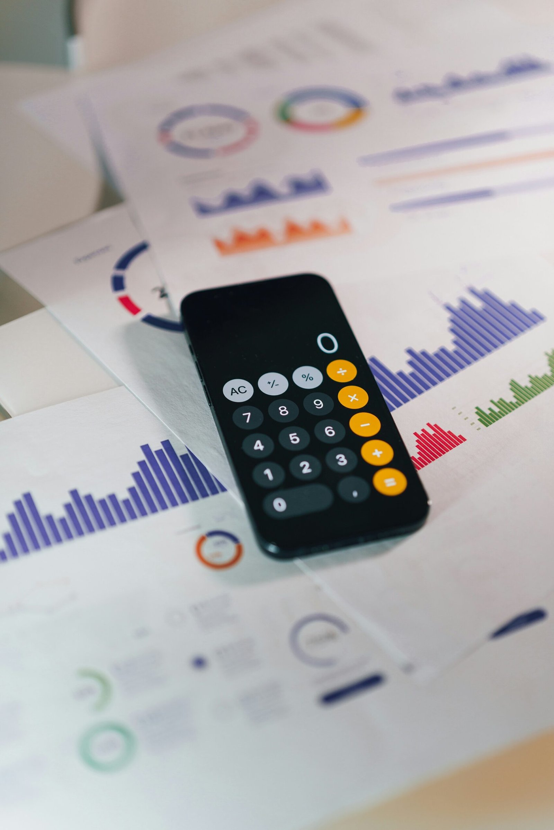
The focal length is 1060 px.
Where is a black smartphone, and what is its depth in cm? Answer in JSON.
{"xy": [301, 416], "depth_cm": 44.5}
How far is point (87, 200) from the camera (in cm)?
56.6
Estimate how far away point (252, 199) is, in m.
0.570
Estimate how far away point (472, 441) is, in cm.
45.5
